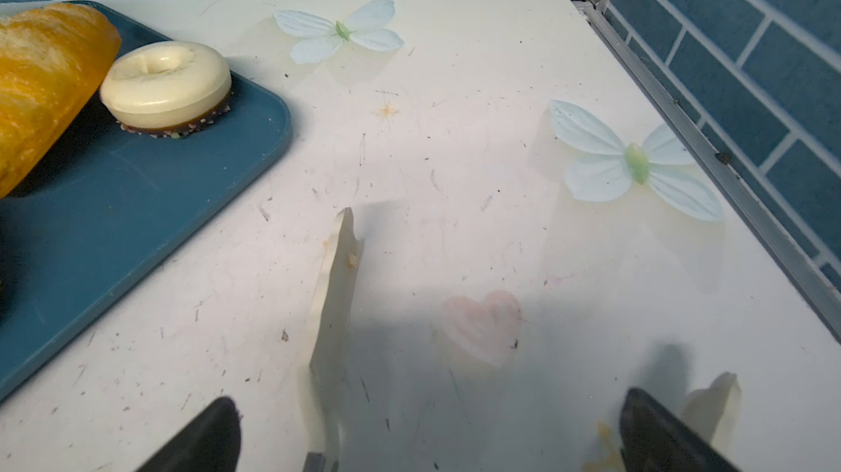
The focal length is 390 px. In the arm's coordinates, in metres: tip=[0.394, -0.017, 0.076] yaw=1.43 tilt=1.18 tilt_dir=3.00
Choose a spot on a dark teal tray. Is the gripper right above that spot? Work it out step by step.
Dark teal tray: at (119, 194)
Where the gripper would land: (420, 461)
Offset right in the picture ≈ -0.164 m
Offset up in the picture ≈ 0.114 m
Picture right, in the arm's axes = (cos(yaw), sin(yaw)) = (cos(1.43), sin(1.43)) = (0.140, 0.990)
Picture up, in the arm's axes = (-sin(yaw), cos(yaw)) = (-0.990, 0.140)
Move = offset right · picture right + offset up · picture up = -0.164 · (0.140, 0.990) + 0.114 · (-0.990, 0.140) = (-0.136, -0.146) m
Target = tip + move = (0.394, -0.017) + (-0.136, -0.146) = (0.258, -0.163) m
Length of the move = √((-0.136)² + (-0.146)²) = 0.200 m
Lined up (within 0.02 m)? 0.200 ≥ 0.02, so no
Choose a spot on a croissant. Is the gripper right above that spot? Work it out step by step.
Croissant: at (28, 64)
Where the gripper would land: (420, 461)
Offset right in the picture ≈ -0.192 m
Offset up in the picture ≈ 0.146 m
Picture right, in the arm's axes = (cos(yaw), sin(yaw)) = (cos(1.43), sin(1.43)) = (0.140, 0.990)
Picture up, in the arm's axes = (-sin(yaw), cos(yaw)) = (-0.990, 0.140)
Move = offset right · picture right + offset up · picture up = -0.192 · (0.140, 0.990) + 0.146 · (-0.990, 0.140) = (-0.171, -0.170) m
Target = tip + move = (0.394, -0.017) + (-0.171, -0.170) = (0.223, -0.187) m
Length of the move = √((-0.171)² + (-0.170)²) = 0.241 m
Lined up (within 0.02 m)? 0.241 ≥ 0.02, so no
